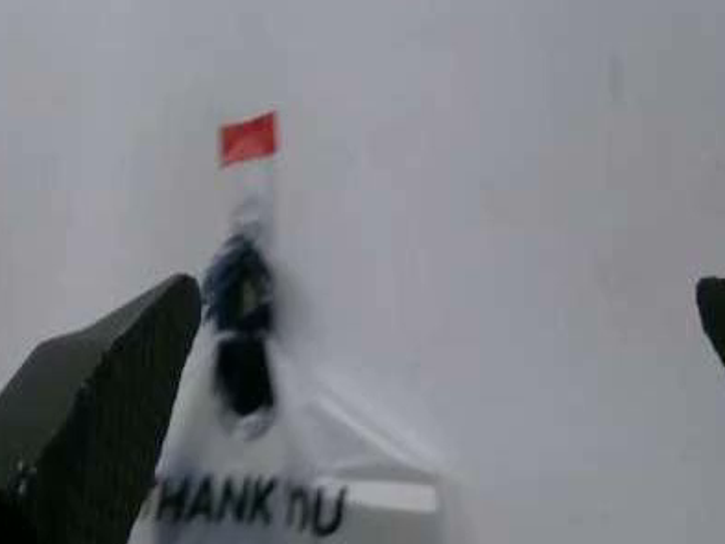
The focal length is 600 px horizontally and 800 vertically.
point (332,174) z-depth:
44 cm
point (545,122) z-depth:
39 cm
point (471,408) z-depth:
39 cm
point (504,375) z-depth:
38 cm
